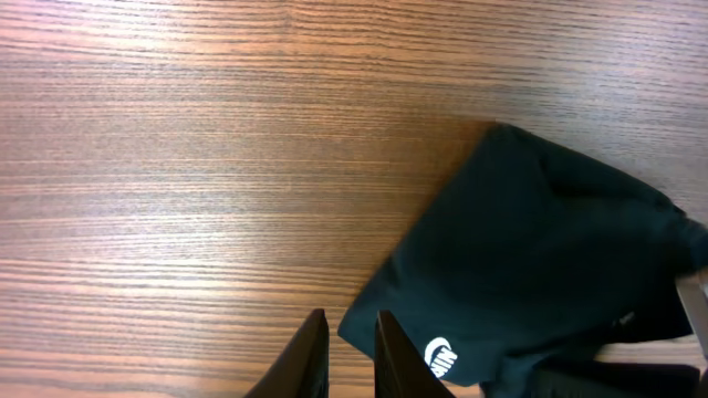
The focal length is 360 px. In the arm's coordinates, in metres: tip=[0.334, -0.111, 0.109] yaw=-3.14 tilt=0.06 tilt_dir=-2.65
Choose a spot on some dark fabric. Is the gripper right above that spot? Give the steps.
Dark fabric: at (542, 254)
Spot straight below the gripper: (341, 171)
Offset right in the picture ~ 0.108 m
Offset up in the picture ~ -0.036 m
Picture right, in the arm's axes = (cos(yaw), sin(yaw)) = (cos(-3.14), sin(-3.14)) = (-1.000, -0.002)
Picture up, in the arm's axes = (-sin(yaw), cos(yaw)) = (0.002, -1.000)
Move = offset right * picture right + offset up * picture up = 0.108 * (-1.000, -0.002) + (-0.036) * (0.002, -1.000) = (-0.108, 0.036) m
New position = tip + move = (0.334, -0.111) + (-0.108, 0.036) = (0.226, -0.075) m
Distance to move = sqrt((-0.108)**2 + 0.036**2) = 0.114 m
Lined up (within 0.02 m)? 0.114 >= 0.02, so no
